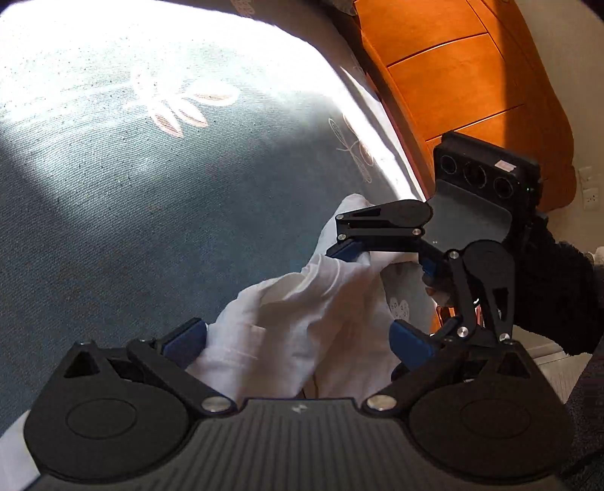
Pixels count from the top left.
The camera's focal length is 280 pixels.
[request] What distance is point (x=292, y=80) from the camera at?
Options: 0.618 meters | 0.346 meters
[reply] 0.346 meters
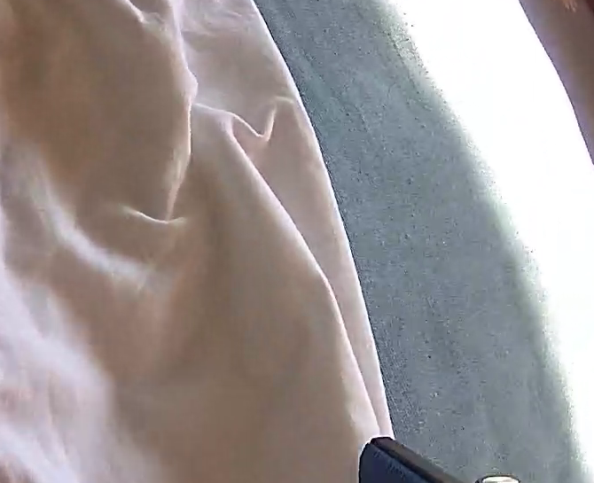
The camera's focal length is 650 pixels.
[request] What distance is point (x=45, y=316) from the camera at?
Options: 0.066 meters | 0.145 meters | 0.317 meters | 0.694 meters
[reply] 0.145 meters
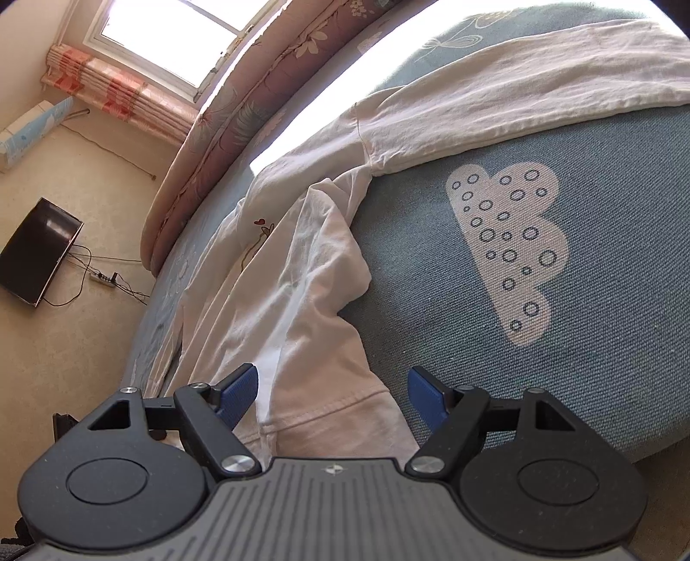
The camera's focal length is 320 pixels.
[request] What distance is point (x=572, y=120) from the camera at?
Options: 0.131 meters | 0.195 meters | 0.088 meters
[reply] 0.131 meters
